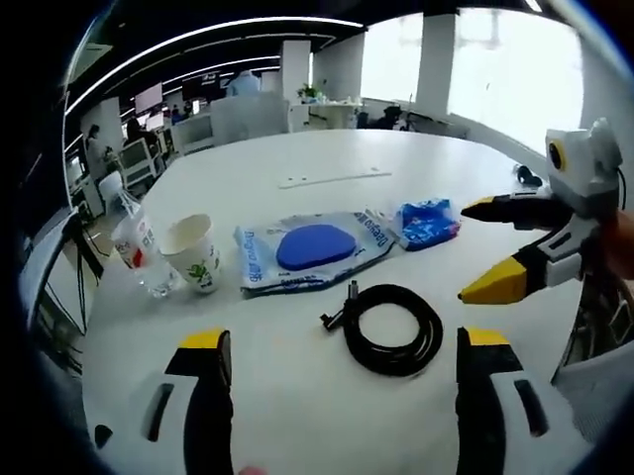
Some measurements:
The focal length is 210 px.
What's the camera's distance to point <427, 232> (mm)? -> 320 mm.
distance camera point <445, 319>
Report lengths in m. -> 0.217 m.
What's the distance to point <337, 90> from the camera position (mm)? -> 4273 mm.
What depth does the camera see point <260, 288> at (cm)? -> 23.2 cm.
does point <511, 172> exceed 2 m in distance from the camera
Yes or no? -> No.
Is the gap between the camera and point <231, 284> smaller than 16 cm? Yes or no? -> No.
